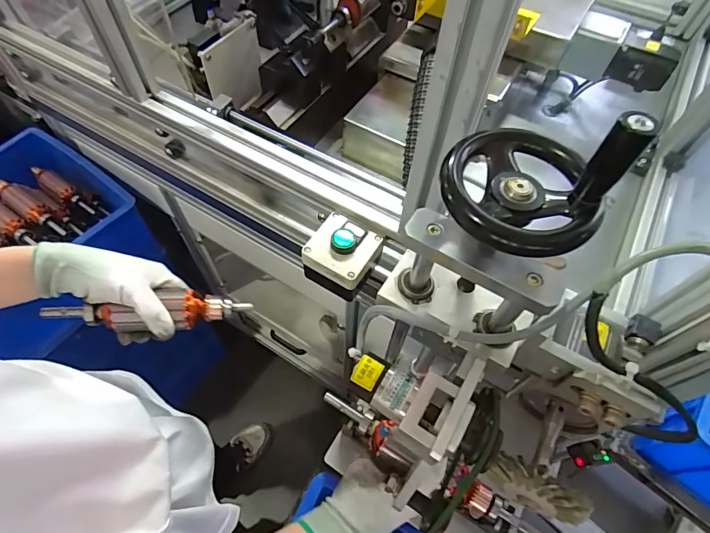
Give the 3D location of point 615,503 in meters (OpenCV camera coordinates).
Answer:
(0.780, 0.709, 1.289)

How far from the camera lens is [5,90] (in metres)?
0.948

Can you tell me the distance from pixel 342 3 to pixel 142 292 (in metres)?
0.517

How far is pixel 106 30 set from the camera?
49.8 cm

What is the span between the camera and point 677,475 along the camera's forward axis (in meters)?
0.678

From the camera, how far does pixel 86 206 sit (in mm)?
821

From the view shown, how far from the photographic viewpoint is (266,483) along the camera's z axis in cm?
121.8

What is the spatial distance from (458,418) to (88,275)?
37.7 centimetres

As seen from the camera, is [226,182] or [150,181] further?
[150,181]

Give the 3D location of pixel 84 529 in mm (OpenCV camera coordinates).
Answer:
(-206, 198, 312)

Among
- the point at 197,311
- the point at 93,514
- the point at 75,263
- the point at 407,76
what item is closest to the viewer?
the point at 93,514

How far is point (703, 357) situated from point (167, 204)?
32.88 inches

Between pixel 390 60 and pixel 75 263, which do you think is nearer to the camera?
pixel 75 263

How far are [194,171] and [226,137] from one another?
5.87 inches

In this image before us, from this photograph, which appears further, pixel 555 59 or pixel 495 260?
pixel 555 59

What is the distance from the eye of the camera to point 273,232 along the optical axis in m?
0.659

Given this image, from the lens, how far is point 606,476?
1328mm

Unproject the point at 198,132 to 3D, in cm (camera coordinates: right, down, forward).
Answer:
(-21.2, -18.2, 54.8)

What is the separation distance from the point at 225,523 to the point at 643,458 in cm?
66.3

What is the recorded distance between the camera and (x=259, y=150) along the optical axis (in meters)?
0.534

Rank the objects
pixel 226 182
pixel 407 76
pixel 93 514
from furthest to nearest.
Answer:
1. pixel 407 76
2. pixel 226 182
3. pixel 93 514

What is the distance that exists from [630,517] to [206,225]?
4.688 feet

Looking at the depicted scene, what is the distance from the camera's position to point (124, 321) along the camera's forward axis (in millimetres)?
447
